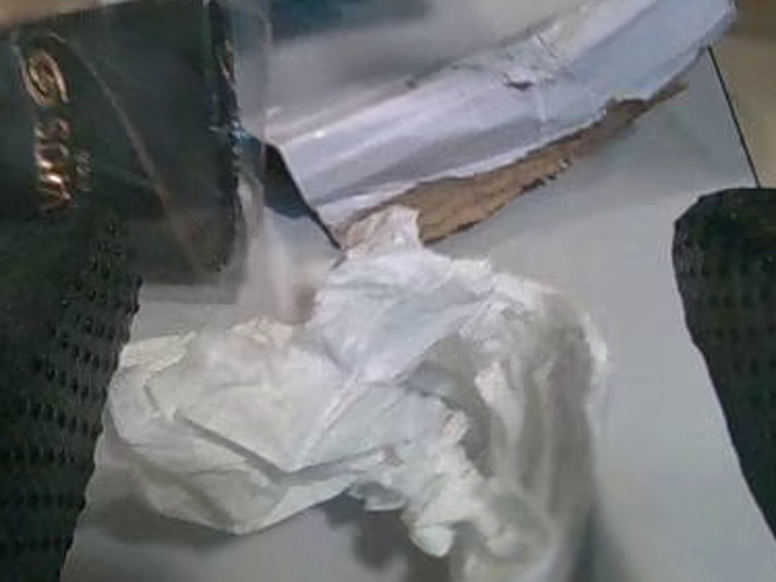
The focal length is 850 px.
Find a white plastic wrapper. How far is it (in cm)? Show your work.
Location: (437, 388)
Opposite edges: (220, 332), (583, 531)
Size in pixels = sqrt((583 - 220)**2 + (531 - 332)**2) = 414 px
True size ~ 5.1 cm
Distance from the camera = focal length * true size / size in pixels = 850 * 5.1 / 414 = 10.5 cm
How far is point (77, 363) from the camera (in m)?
0.080
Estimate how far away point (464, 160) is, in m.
0.161
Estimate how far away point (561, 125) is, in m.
0.163
